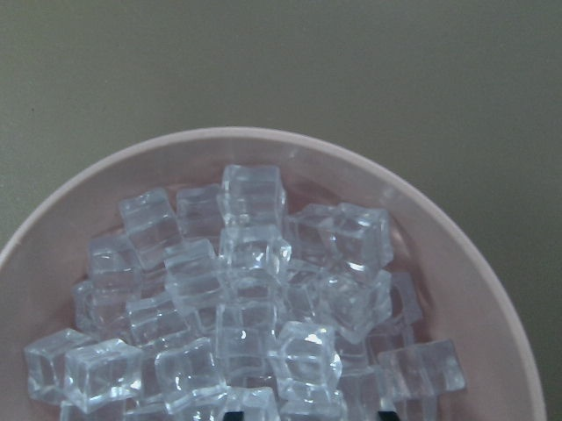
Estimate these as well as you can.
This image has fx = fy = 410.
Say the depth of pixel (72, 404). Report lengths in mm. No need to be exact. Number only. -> 167
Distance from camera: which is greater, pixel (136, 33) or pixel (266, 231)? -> pixel (136, 33)
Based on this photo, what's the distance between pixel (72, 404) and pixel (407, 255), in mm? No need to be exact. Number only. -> 150
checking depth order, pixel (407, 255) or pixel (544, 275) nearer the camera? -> pixel (407, 255)
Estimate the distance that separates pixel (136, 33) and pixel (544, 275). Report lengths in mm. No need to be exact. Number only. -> 272
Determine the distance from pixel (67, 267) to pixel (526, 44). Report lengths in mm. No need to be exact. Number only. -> 258
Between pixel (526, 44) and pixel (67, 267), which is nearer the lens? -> pixel (67, 267)
